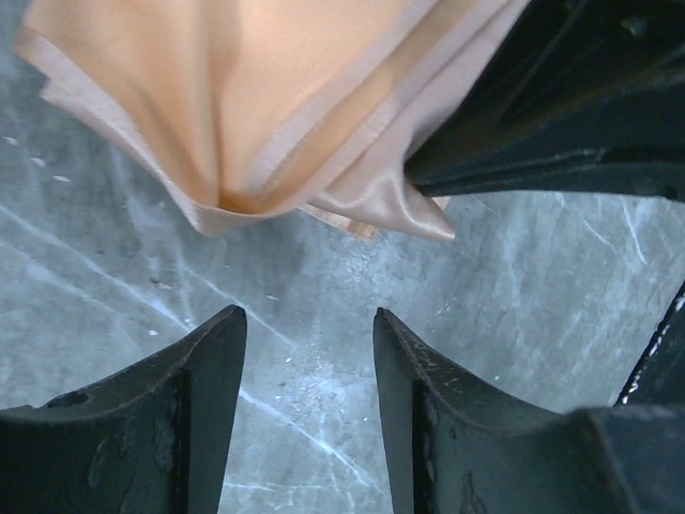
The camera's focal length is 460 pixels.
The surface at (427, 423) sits 72 mm from the camera.
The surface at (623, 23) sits 128 mm from the camera.
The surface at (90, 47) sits 127 mm from the camera.
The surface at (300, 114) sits 159 mm from the camera.
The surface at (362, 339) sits 210 mm from the camera.
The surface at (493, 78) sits 162 mm from the camera.
